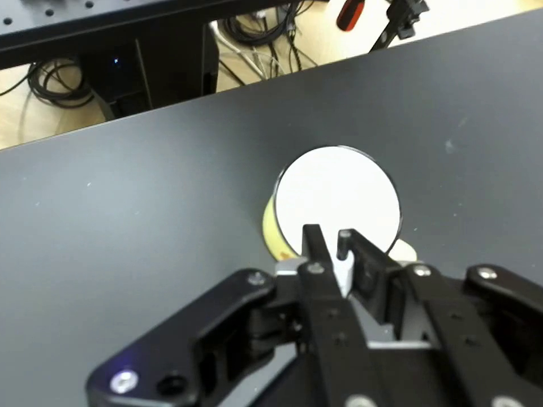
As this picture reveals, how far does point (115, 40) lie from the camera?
0.355 m

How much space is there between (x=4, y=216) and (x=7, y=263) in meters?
0.039

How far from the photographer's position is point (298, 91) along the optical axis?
16.26 inches

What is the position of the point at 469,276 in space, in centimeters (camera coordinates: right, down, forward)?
(5.8, 2.1, 12.3)

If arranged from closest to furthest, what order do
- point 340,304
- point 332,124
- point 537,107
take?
1. point 340,304
2. point 332,124
3. point 537,107

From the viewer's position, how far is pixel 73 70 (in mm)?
1168

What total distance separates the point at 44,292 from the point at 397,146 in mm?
346

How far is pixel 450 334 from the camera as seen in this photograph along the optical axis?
0.301 feet

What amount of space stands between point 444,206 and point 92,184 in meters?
0.330

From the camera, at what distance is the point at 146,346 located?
0.303 feet

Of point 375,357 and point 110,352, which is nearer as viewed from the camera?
point 375,357

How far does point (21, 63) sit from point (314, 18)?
3.895ft

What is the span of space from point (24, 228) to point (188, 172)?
0.142 m

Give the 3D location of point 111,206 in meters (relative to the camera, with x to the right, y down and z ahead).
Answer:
(-0.138, 0.002, 0.354)

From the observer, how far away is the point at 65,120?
1146 millimetres

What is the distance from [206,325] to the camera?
10.0 cm

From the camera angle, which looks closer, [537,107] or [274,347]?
[274,347]

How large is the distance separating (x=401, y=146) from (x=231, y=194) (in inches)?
7.03

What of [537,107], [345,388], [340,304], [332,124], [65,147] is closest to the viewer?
[345,388]

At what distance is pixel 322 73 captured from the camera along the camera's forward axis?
1.389 feet

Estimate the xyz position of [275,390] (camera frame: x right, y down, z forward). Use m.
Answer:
(0.001, 0.038, 0.084)

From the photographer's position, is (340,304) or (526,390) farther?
(340,304)

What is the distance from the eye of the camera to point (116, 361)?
88 millimetres
